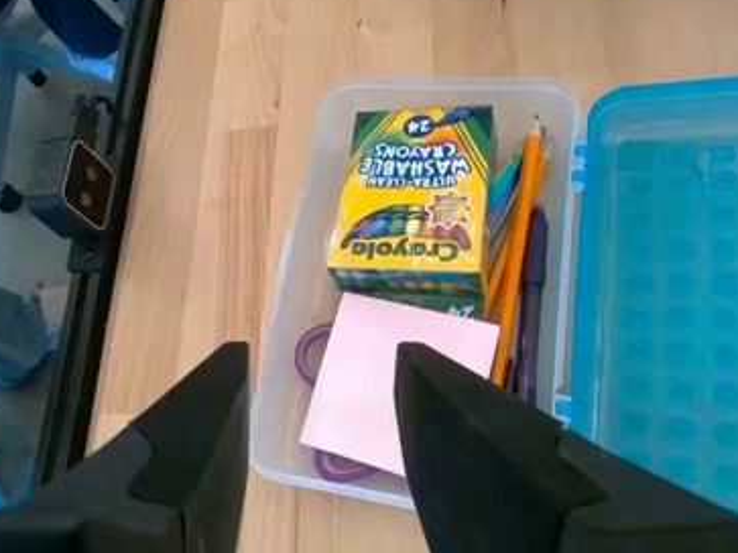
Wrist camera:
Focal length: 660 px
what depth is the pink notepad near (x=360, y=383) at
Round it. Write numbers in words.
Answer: twelve inches
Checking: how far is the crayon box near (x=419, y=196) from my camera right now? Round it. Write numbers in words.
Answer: thirteen inches
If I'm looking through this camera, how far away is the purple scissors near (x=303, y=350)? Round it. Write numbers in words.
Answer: thirteen inches
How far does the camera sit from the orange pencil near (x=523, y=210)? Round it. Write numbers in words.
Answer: thirteen inches
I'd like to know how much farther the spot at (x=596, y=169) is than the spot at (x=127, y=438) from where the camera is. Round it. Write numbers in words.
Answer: eleven inches
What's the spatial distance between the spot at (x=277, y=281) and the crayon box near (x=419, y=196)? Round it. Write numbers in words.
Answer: four inches
